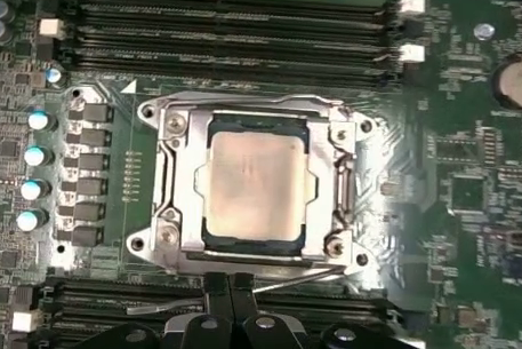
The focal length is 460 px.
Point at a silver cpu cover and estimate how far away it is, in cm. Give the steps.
Position in the image: (261, 187)
Edges: (156, 180), (353, 188)
Span in the image = sqrt((353 - 156)^2 + (188 - 180)^2) = 197 px
Real span ≈ 8.2 cm
Distance from the camera = focal length * real span / span in the image = 460 * 8.2 / 197 = 19.1 cm
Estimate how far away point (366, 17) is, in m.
0.197
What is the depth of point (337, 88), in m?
0.197
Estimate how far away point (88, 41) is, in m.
0.195
